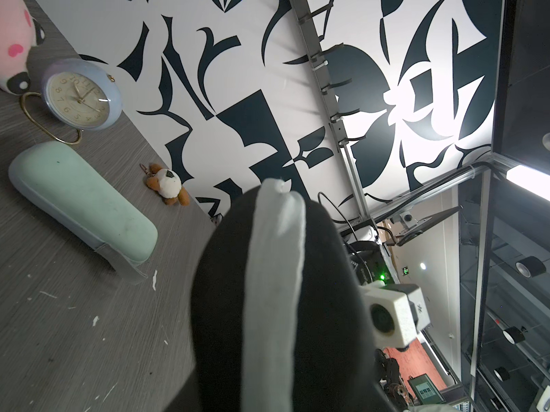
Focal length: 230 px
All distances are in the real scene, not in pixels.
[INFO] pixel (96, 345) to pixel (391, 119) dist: 77.7 centimetres
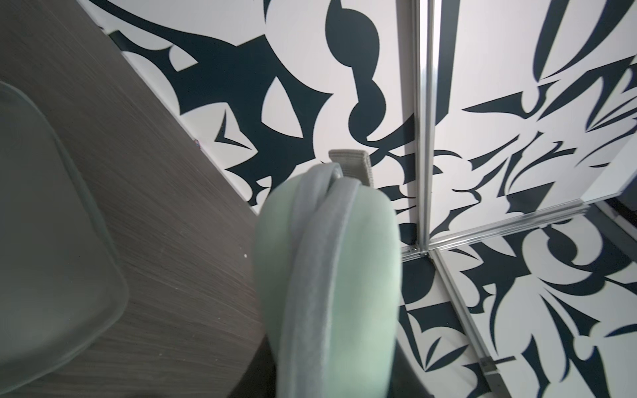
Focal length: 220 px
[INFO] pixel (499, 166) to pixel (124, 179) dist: 75.8 centimetres
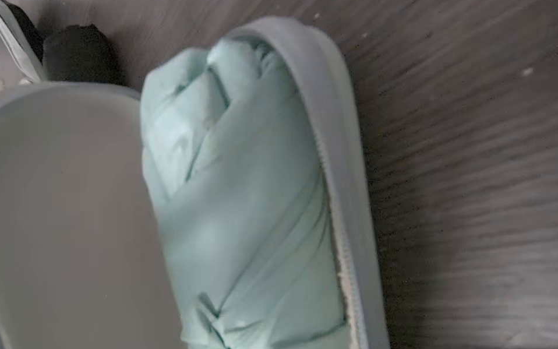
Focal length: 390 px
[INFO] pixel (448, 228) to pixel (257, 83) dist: 5.4 centimetres
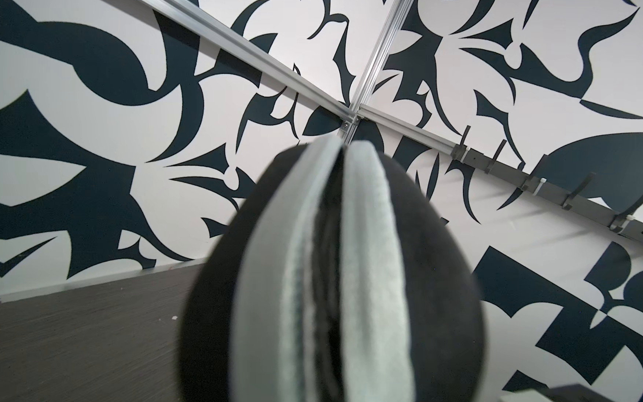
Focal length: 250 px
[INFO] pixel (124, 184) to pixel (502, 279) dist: 75.4 centimetres
